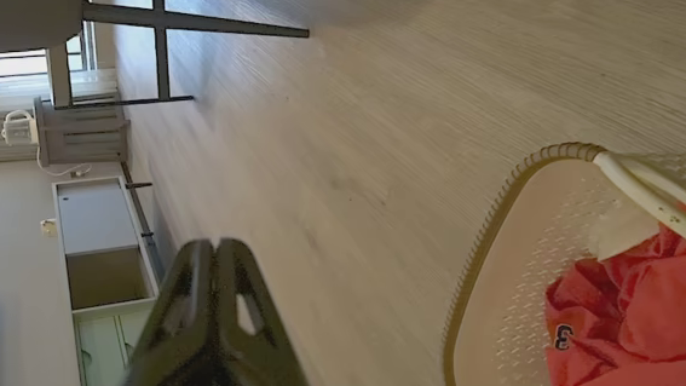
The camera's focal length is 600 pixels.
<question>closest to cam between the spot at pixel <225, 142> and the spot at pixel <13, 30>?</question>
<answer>The spot at pixel <13, 30>.</answer>
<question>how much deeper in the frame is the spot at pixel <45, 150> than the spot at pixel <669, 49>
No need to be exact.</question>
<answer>252 cm.</answer>
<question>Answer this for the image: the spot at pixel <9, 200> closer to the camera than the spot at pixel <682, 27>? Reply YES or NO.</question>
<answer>NO.</answer>
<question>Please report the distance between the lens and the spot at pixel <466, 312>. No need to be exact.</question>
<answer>56 cm.</answer>
